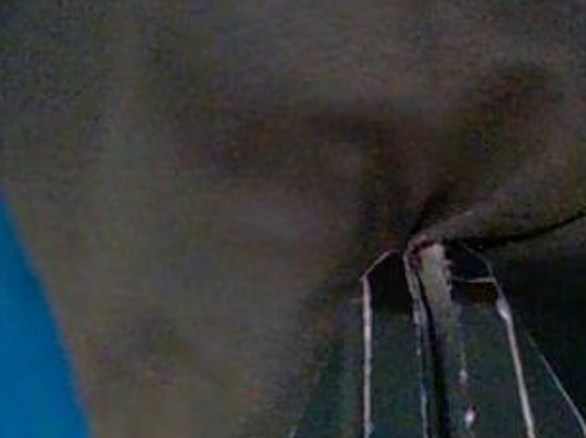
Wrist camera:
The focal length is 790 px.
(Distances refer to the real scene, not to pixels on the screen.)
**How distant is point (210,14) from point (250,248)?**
2.9 cm.

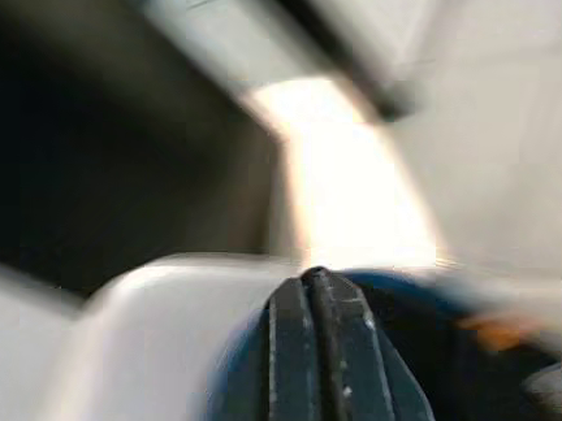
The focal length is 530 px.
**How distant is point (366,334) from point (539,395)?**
28.7 cm.

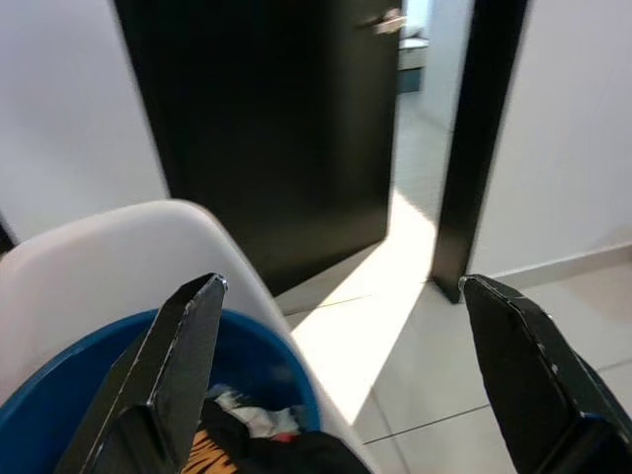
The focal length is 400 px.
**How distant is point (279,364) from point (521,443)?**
39.7 cm.

